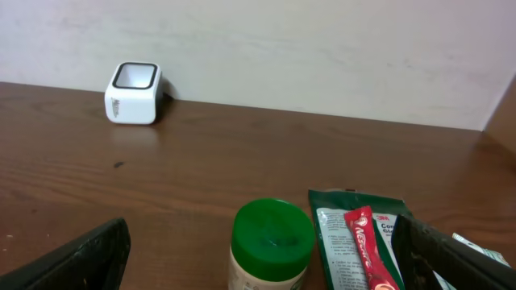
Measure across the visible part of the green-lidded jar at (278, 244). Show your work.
Actual size ≈ 6.3 cm
Edge pixels: (231, 244), (314, 244)
Apparent size = 314 - 231 = 83 px
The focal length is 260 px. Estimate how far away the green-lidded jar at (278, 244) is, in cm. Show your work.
Distance = focal length · actual size / apparent size = 260 · 6.3 / 83 = 19.7 cm
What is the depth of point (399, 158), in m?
0.486
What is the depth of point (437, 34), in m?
0.525
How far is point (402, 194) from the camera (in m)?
0.394
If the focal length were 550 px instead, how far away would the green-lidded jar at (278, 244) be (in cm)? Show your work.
Distance = focal length · actual size / apparent size = 550 · 6.3 / 83 = 41.7 cm
